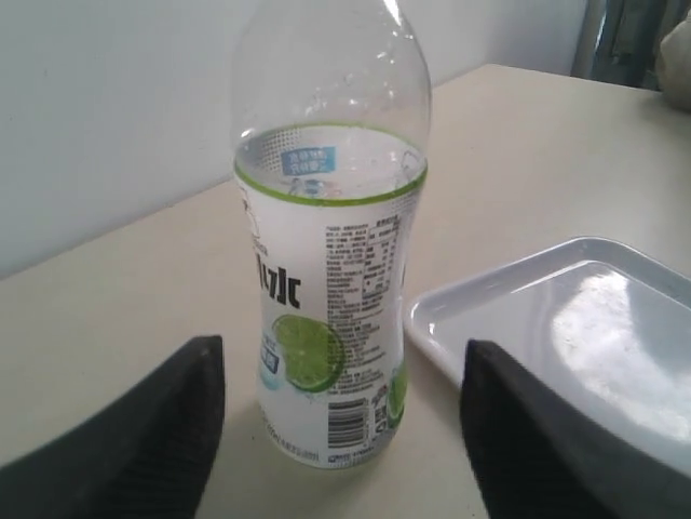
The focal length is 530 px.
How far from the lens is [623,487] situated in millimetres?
66

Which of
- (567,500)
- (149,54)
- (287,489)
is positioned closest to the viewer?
(567,500)

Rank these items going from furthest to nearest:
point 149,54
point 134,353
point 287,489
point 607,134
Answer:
point 607,134 → point 149,54 → point 134,353 → point 287,489

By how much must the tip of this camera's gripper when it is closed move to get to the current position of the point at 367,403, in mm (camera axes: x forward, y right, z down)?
(98, 8, 37)

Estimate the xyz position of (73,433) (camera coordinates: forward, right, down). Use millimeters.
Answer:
(77, -39, 28)

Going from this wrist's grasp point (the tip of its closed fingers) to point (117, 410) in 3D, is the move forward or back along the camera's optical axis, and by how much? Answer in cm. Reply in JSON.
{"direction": "back", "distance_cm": 3.6}

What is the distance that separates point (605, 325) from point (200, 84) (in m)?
0.341

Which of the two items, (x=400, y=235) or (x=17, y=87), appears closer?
(x=400, y=235)

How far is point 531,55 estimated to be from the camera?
1036 millimetres

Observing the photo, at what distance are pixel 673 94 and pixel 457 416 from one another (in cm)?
59.9

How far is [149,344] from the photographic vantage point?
30.2 centimetres

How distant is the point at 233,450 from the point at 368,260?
12.8cm

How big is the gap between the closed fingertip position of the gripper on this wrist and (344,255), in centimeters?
5.7

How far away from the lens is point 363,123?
16.1 centimetres

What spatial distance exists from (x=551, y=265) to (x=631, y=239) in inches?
3.26

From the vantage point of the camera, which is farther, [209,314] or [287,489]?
[209,314]

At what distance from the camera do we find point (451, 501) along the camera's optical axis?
0.740ft

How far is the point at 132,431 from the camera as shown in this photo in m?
0.077

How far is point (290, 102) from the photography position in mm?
160

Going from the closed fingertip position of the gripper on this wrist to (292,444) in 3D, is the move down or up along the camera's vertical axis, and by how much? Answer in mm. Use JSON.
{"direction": "down", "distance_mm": 58}

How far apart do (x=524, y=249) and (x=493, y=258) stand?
2.9 cm

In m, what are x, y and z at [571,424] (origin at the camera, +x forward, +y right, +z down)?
(0.083, 0.035, 0.029)

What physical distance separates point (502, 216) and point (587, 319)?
130 mm

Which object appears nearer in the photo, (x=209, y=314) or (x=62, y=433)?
(x=62, y=433)

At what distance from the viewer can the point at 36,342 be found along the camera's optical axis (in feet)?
0.994

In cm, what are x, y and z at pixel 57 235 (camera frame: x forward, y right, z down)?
(38.4, -20.4, 0.0)

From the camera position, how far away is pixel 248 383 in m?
0.279
